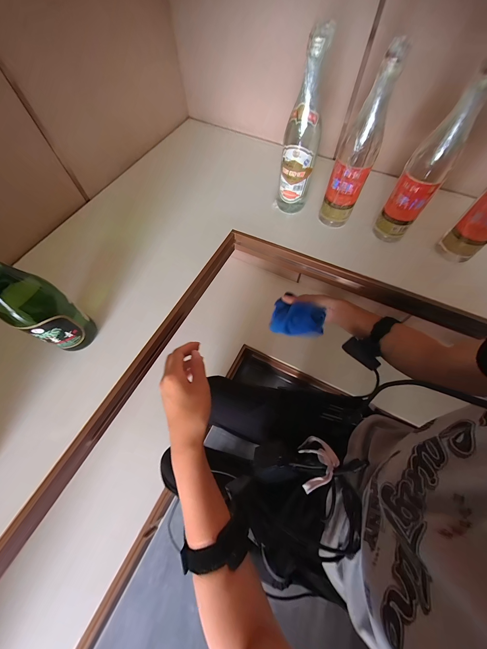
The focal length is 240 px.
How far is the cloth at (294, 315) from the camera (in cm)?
55.8
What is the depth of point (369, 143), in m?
0.402
